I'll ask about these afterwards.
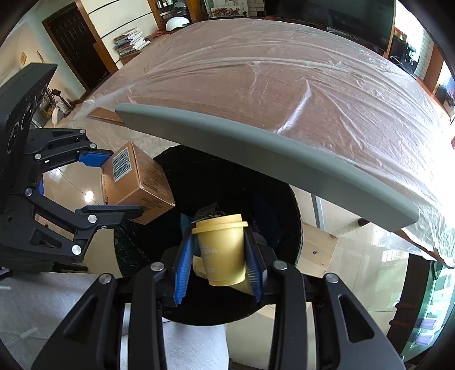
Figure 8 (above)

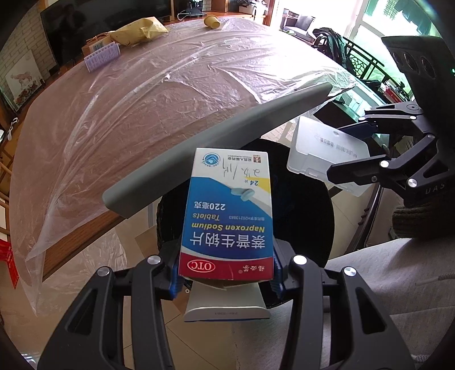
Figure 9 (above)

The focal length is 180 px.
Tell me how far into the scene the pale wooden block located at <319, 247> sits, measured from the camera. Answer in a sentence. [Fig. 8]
The camera is separated from the pale wooden block located at <319, 247> by 343mm.
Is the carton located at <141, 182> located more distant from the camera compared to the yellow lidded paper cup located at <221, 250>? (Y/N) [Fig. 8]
Y
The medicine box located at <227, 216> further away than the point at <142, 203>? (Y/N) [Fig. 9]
N
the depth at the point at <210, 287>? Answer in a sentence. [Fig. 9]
Looking through the camera, the point at <210, 287> is about 76mm away.
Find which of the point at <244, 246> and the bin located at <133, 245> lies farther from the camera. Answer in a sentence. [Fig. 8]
Given the point at <244, 246> and the bin located at <133, 245>, the farther one from the lens is the bin located at <133, 245>.
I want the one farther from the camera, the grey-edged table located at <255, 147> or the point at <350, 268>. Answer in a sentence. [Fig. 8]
Between the grey-edged table located at <255, 147> and the point at <350, 268>, the one lying at greater depth is the point at <350, 268>.
